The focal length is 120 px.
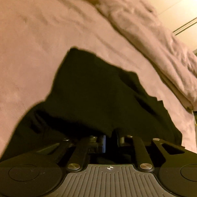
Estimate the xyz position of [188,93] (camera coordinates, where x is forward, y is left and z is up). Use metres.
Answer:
(0.504, -0.463, 0.031)

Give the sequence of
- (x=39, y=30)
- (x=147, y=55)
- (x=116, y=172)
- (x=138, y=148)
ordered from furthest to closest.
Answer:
1. (x=147, y=55)
2. (x=39, y=30)
3. (x=138, y=148)
4. (x=116, y=172)

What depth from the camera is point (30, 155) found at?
0.210ft

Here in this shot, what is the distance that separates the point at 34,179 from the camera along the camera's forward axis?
0.046 metres

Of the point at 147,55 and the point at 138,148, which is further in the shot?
the point at 147,55

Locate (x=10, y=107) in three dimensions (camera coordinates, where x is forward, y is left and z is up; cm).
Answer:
(11.9, 10.6, -1.0)

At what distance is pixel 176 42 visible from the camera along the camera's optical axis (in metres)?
0.535

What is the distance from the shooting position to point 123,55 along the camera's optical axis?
13.39 inches

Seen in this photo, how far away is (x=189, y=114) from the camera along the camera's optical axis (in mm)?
596

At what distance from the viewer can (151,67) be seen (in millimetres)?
458

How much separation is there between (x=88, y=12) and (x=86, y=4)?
75 millimetres

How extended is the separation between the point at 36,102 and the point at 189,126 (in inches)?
26.68

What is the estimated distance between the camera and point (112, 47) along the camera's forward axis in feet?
1.052

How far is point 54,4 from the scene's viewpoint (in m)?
0.257

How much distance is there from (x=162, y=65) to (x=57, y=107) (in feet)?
1.575

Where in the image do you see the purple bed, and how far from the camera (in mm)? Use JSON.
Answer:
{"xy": [16, 58], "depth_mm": 147}

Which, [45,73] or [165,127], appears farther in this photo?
[165,127]

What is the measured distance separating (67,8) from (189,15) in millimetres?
2015
